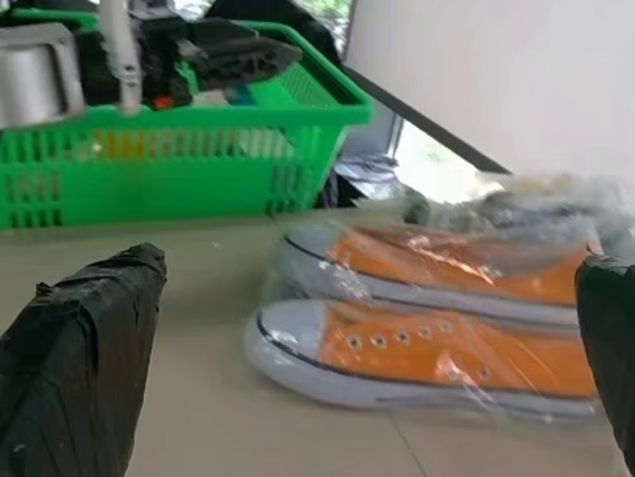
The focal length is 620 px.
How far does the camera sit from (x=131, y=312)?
0.283 feet

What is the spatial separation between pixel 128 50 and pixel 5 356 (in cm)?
32.7

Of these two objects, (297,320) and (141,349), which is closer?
(141,349)

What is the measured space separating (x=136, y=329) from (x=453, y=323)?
0.38m

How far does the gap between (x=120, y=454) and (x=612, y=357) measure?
7.1 centimetres

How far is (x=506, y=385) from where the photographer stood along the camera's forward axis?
16.62 inches

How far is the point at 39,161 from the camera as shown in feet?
1.68

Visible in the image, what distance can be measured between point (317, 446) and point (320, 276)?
12.9 cm

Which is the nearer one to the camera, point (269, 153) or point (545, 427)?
point (545, 427)

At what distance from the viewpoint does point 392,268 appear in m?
0.48

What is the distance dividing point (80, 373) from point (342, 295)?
397 mm

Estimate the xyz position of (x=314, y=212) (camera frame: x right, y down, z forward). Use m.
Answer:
(-0.004, -0.028, 0.661)

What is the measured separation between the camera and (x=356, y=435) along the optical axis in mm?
404

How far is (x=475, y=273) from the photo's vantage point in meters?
0.49

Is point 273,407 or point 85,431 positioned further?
point 273,407

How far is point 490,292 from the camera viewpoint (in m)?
0.47

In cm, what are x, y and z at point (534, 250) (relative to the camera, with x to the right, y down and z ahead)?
(17.9, 0.9, 51.3)

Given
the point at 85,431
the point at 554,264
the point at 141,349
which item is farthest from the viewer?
the point at 554,264

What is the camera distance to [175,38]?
0.37 metres

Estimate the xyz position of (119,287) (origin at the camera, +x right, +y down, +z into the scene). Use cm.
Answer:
(-2.7, 0.7, 8.4)

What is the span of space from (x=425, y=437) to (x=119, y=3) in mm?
332

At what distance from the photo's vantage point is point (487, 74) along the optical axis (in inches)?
39.27

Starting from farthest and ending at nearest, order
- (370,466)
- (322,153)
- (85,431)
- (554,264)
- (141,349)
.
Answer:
(322,153) > (554,264) > (370,466) > (141,349) > (85,431)
